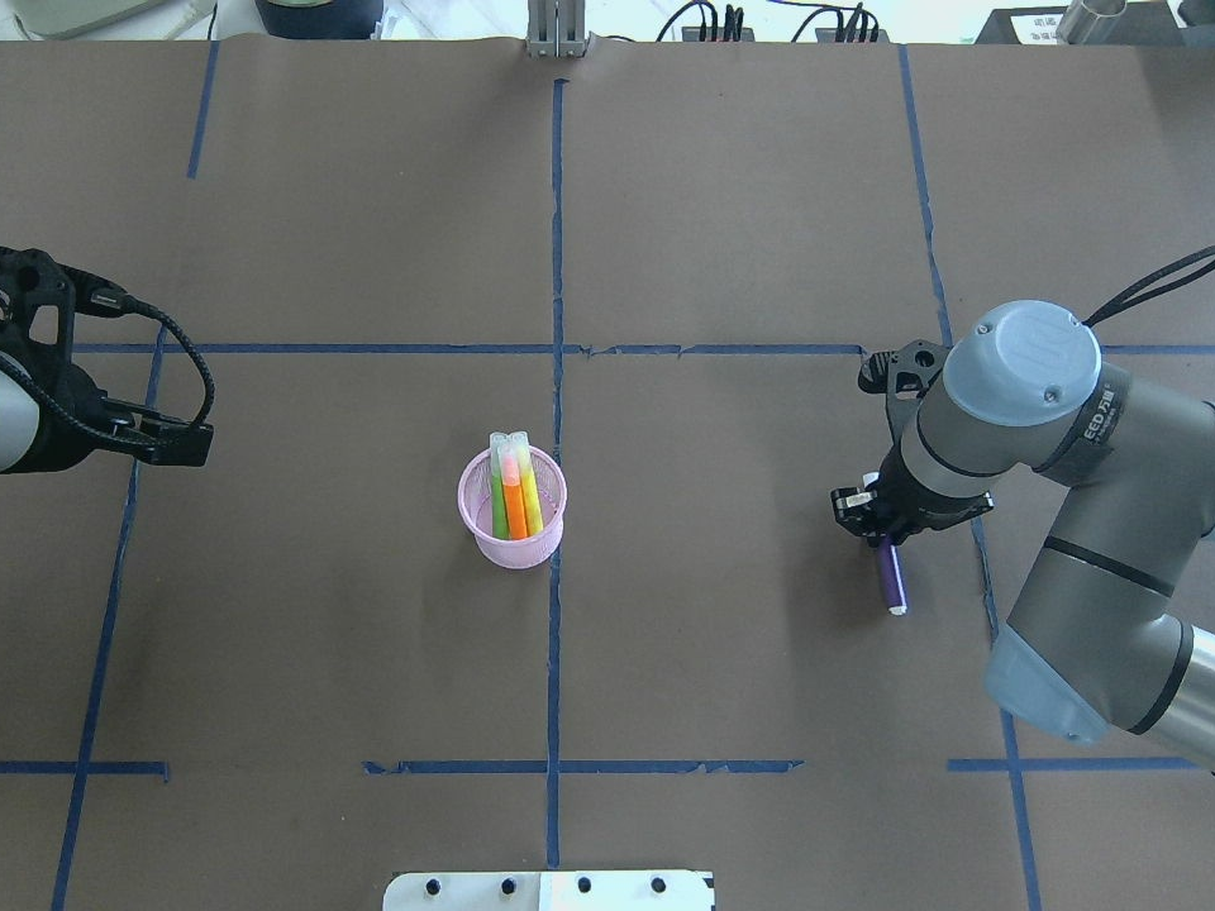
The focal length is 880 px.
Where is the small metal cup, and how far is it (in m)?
(1085, 22), 1.074 m
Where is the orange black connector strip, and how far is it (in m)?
(716, 32), 1.125 m
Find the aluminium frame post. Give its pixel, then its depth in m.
(553, 28), 0.994 m
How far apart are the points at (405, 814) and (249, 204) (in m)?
0.645
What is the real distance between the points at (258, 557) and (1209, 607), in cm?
87.6
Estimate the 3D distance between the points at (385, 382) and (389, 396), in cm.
1.7
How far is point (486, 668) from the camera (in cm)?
78.5
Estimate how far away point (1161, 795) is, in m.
0.756
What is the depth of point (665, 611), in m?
0.799
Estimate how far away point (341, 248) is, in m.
0.936
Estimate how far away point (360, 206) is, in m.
0.955
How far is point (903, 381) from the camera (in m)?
0.691
